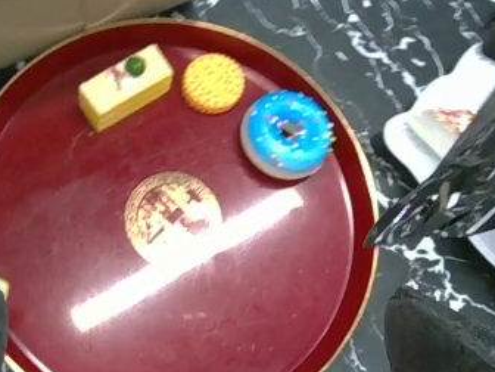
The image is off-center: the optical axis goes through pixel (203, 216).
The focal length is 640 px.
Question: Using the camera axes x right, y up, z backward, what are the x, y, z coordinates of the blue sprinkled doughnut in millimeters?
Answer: (62, 68, -477)

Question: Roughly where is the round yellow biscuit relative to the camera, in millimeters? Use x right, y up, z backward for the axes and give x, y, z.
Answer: (7, 101, -492)

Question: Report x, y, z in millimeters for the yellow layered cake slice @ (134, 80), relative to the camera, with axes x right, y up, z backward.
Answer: (-49, 97, -456)

